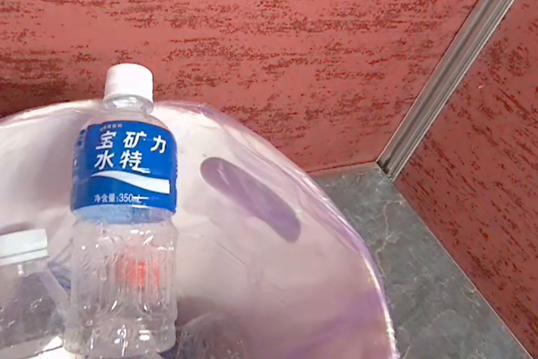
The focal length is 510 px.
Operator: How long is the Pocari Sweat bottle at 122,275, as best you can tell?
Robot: 16.2 cm
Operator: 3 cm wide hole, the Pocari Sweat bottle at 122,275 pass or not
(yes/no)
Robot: no
